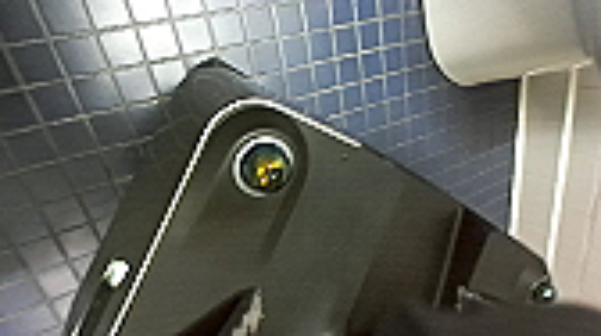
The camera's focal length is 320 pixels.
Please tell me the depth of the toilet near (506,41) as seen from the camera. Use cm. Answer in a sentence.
Measured from the camera, the toilet near (506,41) is 55.8 cm away.
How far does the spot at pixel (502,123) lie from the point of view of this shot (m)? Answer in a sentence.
The estimated depth of the spot at pixel (502,123) from the camera is 0.821 m.
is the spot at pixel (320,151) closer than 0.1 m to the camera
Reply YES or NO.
NO
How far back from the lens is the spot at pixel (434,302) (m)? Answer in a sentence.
Along the camera's viewing axis, the spot at pixel (434,302) is 0.461 m out.
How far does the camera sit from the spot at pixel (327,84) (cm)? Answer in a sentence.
From the lens, the spot at pixel (327,84) is about 59.2 cm away.
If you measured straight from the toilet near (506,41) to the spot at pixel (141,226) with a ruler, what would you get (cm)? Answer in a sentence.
distance from the toilet near (506,41) to the spot at pixel (141,226) is roughly 64.2 cm
